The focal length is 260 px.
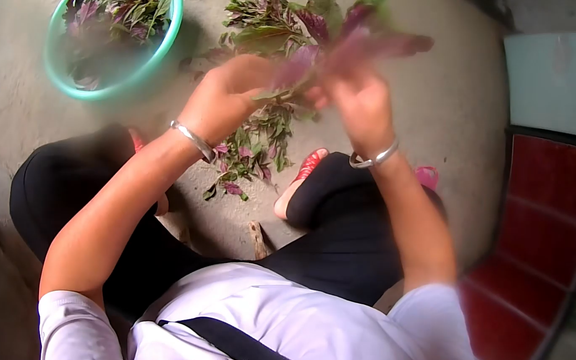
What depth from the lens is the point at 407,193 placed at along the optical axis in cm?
26.8

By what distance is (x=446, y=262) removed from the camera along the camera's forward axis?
285 millimetres

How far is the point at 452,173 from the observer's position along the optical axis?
0.985 meters

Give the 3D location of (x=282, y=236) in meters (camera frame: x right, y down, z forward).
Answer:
(-0.018, 0.170, 0.761)

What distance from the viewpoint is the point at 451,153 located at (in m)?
0.962

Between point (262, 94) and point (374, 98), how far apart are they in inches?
4.26

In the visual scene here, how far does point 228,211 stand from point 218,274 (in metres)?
0.382

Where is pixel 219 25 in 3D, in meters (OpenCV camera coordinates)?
(-0.178, -0.396, 0.560)

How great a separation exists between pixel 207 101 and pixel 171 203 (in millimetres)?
497

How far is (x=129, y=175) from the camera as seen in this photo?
0.187 metres

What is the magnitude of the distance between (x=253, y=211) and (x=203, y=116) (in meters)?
0.524

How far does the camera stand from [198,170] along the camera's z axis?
0.637m

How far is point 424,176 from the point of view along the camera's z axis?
86.6cm

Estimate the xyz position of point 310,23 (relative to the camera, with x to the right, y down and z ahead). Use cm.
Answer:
(2.0, -14.6, 20.9)

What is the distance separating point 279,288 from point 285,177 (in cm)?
47.8

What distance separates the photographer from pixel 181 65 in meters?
0.538

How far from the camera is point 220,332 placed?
0.607ft
